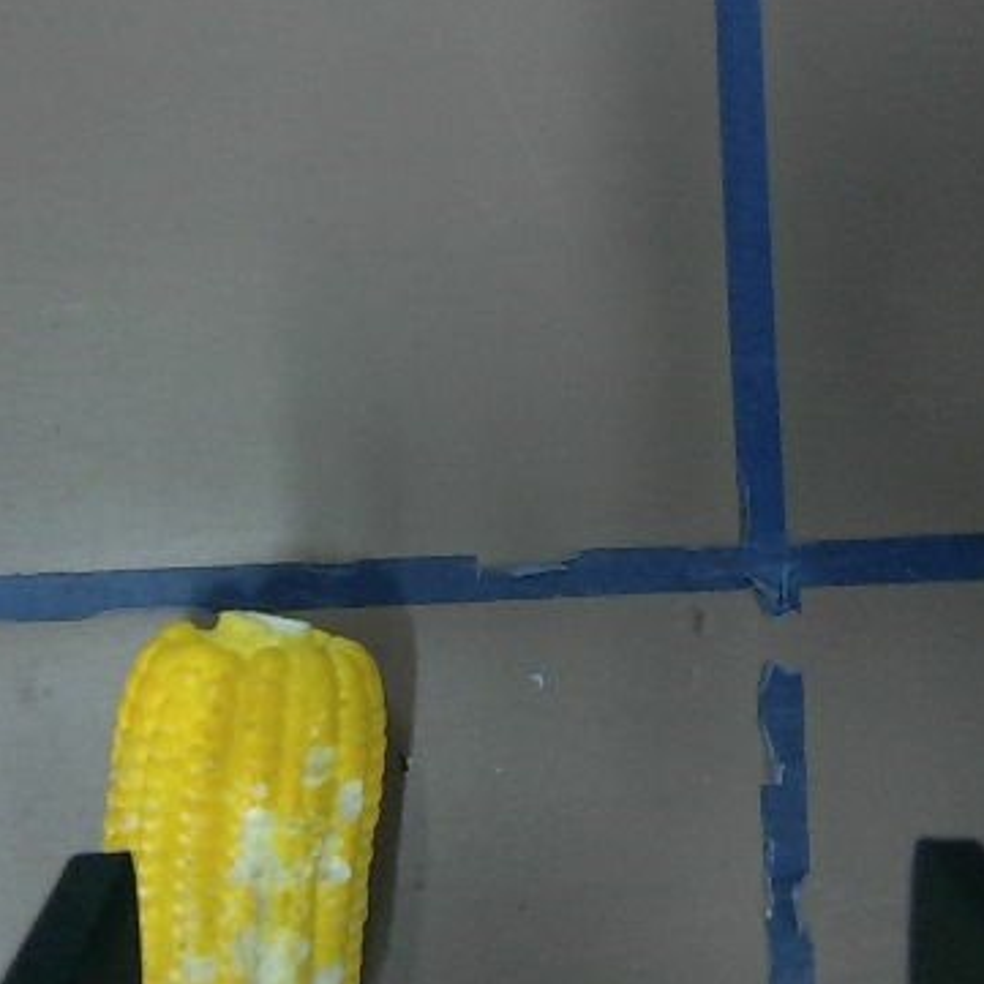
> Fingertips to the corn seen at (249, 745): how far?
Roughly 2.6 in.
